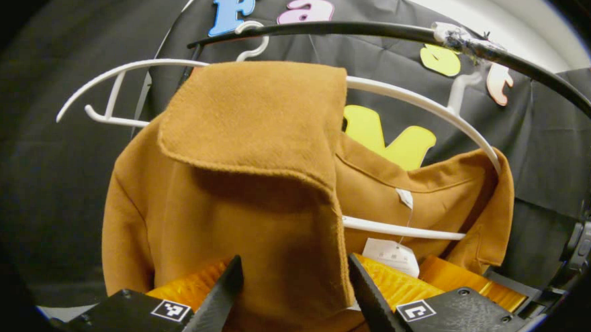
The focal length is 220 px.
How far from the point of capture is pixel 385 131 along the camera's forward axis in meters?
0.622

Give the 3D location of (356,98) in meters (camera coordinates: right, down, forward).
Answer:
(0.187, -0.237, 0.627)

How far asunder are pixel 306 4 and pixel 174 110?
2.909 feet

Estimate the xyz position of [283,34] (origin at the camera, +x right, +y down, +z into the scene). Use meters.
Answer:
(-0.014, -0.164, 0.197)

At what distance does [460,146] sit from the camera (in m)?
0.573

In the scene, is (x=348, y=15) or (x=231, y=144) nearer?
(x=231, y=144)

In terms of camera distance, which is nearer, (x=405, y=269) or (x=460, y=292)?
(x=460, y=292)

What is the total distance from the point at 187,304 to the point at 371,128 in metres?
0.652

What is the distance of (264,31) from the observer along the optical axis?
0.206 metres

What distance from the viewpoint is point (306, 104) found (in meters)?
0.076

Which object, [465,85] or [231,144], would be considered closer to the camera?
[231,144]

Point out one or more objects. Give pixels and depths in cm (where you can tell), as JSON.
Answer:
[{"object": "black rail", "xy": [339, 31], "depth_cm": 15.5}, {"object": "white hanger", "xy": [430, 105]}]

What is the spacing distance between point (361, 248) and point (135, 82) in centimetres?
91.6

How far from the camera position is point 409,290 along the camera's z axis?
0.074 metres

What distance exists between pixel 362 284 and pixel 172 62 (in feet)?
0.827

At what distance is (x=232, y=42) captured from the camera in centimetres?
66.7

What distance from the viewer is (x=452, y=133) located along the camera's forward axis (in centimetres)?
57.6

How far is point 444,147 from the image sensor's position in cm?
58.6
